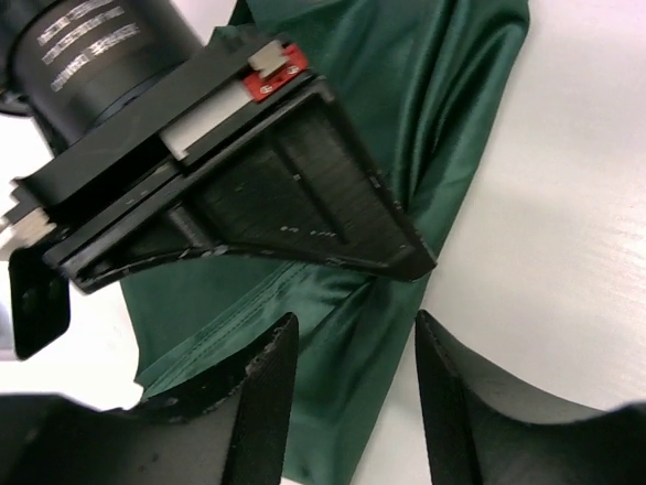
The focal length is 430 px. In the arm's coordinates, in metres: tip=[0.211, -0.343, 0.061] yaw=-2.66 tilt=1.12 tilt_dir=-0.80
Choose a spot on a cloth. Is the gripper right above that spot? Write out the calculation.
Cloth: pixel (416, 68)
Going straight down, the gripper lands at: (404, 323)
Gap right in the picture ≈ 0.015 m
Gap up in the picture ≈ 0.106 m
Picture right, in the arm's axes = (cos(yaw), sin(yaw)) = (cos(-2.66), sin(-2.66)) = (-0.886, -0.463)
Picture up, in the arm's axes = (-sin(yaw), cos(yaw)) = (0.463, -0.886)
Move = gap right × picture right + gap up × picture up = 0.015 × (-0.886, -0.463) + 0.106 × (0.463, -0.886) = (0.036, -0.101) m
Goal = tip + move = (0.211, -0.343) + (0.036, -0.101) = (0.247, -0.444) m
Distance to move = √(0.036² + (-0.101)²) = 0.107 m
Lined up (within 0.02 m)? 0.107 ≥ 0.02, so no
